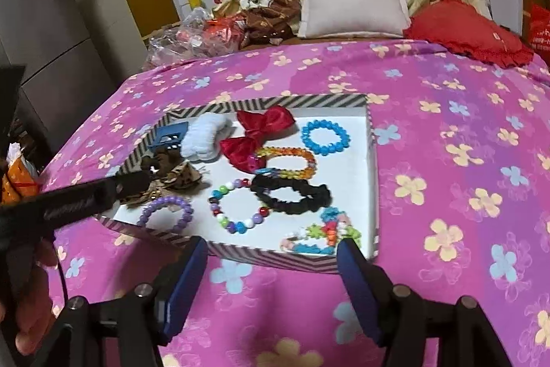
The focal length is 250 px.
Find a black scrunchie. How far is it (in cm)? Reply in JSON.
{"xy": [315, 199], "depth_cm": 22.7}
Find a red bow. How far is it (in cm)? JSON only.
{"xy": [277, 118], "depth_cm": 31.6}
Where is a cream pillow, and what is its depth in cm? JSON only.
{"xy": [344, 0], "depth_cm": 67.2}
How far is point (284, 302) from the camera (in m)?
0.178
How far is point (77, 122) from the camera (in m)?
1.062
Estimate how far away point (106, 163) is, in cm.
42.0
